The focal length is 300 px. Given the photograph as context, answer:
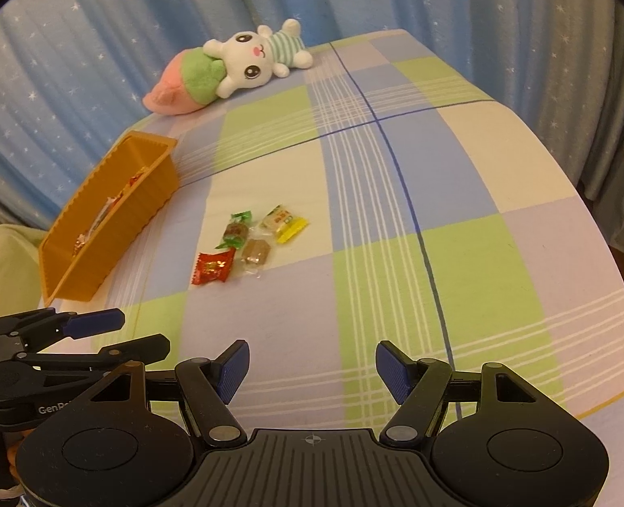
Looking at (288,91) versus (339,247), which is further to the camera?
(288,91)

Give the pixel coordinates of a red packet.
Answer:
[212, 268]

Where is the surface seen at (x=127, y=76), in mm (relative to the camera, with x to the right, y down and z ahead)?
(-506, -502, 617)

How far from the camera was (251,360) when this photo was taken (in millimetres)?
216

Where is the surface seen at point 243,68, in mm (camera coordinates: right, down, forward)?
(-121, -333, 458)

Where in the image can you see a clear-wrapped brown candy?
(256,253)

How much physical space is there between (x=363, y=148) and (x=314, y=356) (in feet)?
0.726

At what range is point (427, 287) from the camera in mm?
206

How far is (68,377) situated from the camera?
0.104 meters

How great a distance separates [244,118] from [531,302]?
0.449 metres

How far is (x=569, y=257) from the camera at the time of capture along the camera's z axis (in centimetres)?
17.4

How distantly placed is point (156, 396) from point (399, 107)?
1.239 feet

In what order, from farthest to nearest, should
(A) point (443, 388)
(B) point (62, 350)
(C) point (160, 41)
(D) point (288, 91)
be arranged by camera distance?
(C) point (160, 41), (D) point (288, 91), (B) point (62, 350), (A) point (443, 388)

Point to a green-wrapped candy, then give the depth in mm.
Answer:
(235,230), 282 mm

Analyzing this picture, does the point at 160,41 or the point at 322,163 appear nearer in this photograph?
the point at 322,163

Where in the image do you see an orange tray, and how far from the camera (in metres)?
[124,233], 0.335 metres

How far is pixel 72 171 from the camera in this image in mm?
882

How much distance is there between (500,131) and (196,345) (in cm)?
37.7

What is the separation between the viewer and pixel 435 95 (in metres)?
0.331

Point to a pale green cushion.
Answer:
(10,260)

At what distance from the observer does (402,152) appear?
0.290 m

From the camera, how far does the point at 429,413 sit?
0.062 meters
